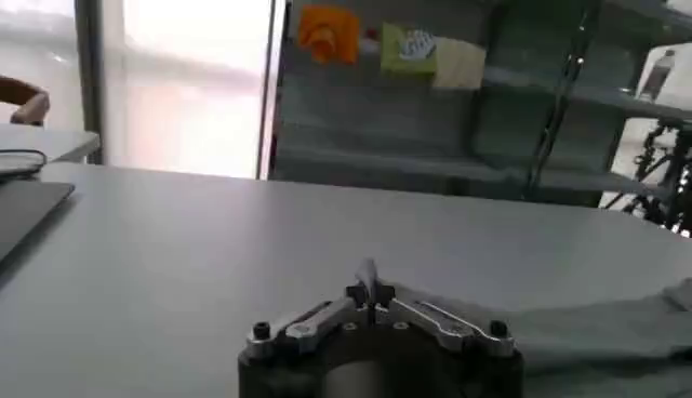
Prompt: depth from camera for pixel x=10, y=305
I need it in feet. Number only.
Response: 0.8

Prompt: Give the depth of pixel x=318, y=89 relative to the camera. I need it in feet. Number only.
Response: 4.8

Prompt: Estimate the distance between the camera and pixel x=662, y=29. I need it in feet. Number only.
Response: 5.2

Prompt: How far does pixel x=70, y=260 lie from the point of view of this shot? I need it in feet. Number only.
Response: 1.0

Prompt: distance camera pixel x=297, y=203
I need it in feet. Number only.
Response: 1.8

Prompt: what is distance of pixel x=481, y=36 to the camera
I need it in feet. Number only.
Response: 5.2

